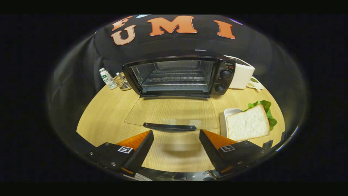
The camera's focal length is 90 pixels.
Q: distance between the lowered toaster oven door seen at column 171, row 112 and the point at column 229, row 92 (inches)? Tell me briefly. Roughly 12.8 in in a straight line.
Quick sanity check: the lowered toaster oven door seen at column 171, row 112 more than 20 in out from the camera? Yes or no? No.
What's the range from the camera to the point at column 132, row 45 (inches)? Tell me briefly. It's about 20.9 in away.
How much larger is the depth of the point at column 195, row 87 than that of the point at column 215, row 58 (inches)? Tell me briefly. About 6.0 in.
Estimate depth: the point at column 168, row 40. (in inches) Tell me briefly. About 19.6 in from the camera.
Which one is closer up, the point at column 114, row 145 or the point at column 229, row 92? Tell me briefly. It's the point at column 114, row 145.
Tell me the distance from the viewpoint to the point at column 193, row 137. (in inches) Tell me briefly. Estimated at 9.5 in.
